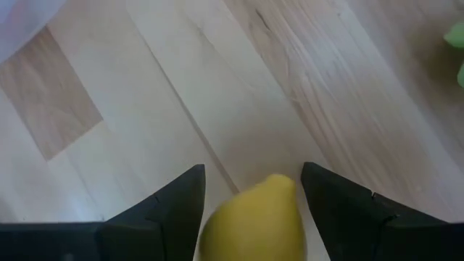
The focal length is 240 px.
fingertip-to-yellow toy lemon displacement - Left by 0 centimetres, down by 0 centimetres and back by 3 centimetres.
